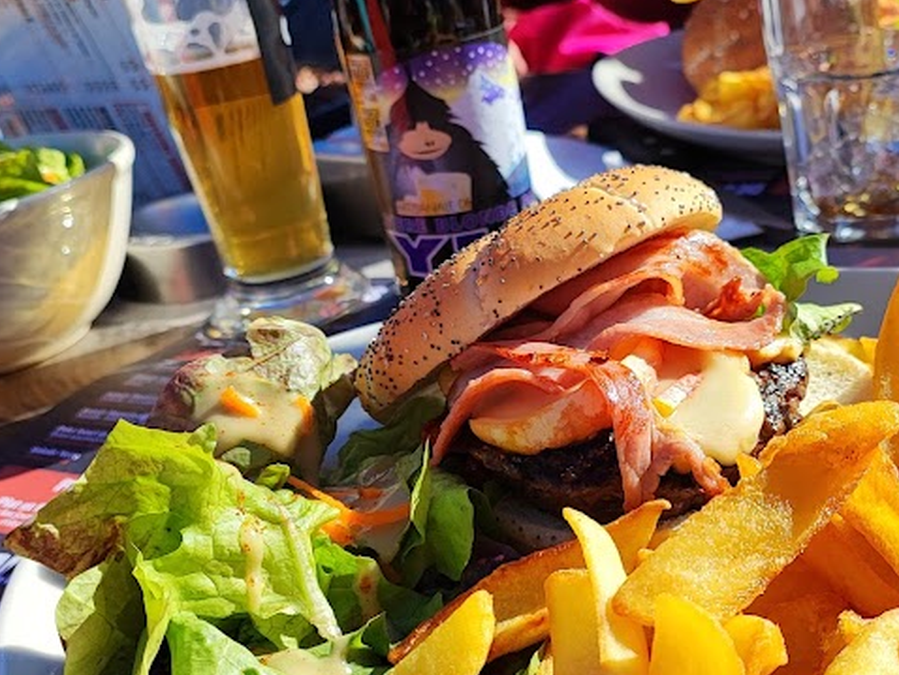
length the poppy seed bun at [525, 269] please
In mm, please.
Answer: My estimate is 107 millimetres.
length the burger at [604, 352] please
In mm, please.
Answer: My estimate is 135 millimetres.
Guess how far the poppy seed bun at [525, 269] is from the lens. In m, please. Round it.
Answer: Around 0.43 metres.
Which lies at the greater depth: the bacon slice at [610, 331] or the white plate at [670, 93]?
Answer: I'd go with the white plate.
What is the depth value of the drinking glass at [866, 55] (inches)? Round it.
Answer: About 21 inches.
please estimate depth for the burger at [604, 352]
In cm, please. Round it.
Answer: Roughly 43 centimetres from the viewpoint.
